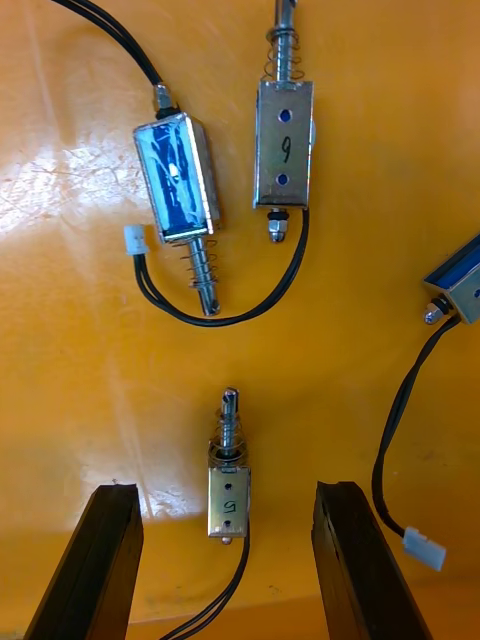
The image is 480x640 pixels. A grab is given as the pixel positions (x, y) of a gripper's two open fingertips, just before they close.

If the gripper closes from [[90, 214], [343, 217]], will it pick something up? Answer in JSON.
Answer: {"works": true}

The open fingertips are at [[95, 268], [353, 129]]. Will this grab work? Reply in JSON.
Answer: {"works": true}

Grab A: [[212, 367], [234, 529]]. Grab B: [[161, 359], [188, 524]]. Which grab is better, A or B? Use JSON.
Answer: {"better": "A", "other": "slips"}

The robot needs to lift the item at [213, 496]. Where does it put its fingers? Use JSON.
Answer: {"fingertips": [[176, 454], [281, 453]]}

